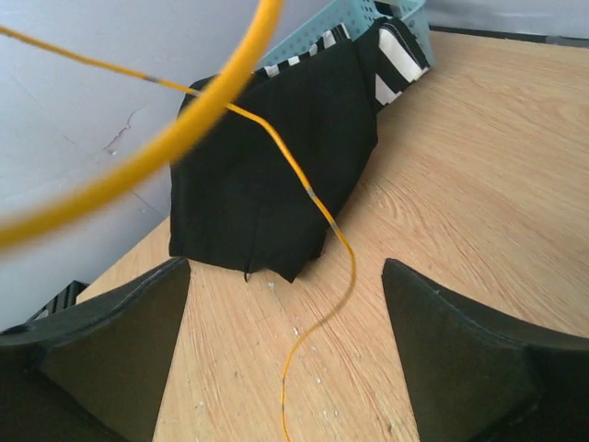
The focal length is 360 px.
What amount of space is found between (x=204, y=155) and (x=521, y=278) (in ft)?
1.121

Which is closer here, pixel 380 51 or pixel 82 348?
pixel 82 348

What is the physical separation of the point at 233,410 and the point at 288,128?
0.284 meters

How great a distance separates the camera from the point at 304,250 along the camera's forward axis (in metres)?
0.356

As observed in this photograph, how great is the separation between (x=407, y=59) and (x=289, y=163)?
181 mm

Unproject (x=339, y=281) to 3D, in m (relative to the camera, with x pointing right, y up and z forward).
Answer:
(0.040, -0.055, 0.341)

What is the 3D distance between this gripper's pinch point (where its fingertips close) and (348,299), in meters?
0.188

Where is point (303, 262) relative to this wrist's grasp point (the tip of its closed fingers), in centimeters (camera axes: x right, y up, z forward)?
(1.2, -2.1, 20.6)

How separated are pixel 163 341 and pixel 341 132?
1.004ft

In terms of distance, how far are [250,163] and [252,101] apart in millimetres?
68

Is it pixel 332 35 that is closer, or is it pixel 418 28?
pixel 418 28

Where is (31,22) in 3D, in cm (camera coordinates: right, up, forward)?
(-34.6, 26.2, 46.8)

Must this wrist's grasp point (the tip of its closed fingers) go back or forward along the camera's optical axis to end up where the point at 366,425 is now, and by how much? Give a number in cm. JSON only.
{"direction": "forward", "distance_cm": 10.4}

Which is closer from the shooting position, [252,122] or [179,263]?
[179,263]

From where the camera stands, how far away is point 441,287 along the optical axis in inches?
4.32

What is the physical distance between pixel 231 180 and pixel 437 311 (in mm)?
361

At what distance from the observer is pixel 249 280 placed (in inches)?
16.07

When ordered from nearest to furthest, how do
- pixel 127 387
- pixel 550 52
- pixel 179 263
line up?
pixel 127 387 → pixel 179 263 → pixel 550 52

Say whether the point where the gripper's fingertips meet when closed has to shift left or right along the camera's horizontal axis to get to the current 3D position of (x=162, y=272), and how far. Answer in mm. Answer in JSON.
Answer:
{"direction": "left", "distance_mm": 39}

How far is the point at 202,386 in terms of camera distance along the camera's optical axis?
353 mm

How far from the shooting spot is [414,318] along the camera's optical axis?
11.4 cm

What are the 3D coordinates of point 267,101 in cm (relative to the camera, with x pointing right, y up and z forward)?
(-3.2, 13.4, 39.9)

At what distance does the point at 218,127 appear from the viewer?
0.412m

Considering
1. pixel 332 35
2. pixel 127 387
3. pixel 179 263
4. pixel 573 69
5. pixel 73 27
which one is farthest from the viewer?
pixel 332 35

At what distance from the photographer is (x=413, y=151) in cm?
39.0

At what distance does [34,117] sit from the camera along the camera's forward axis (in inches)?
20.39

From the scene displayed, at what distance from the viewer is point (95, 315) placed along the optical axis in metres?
0.084
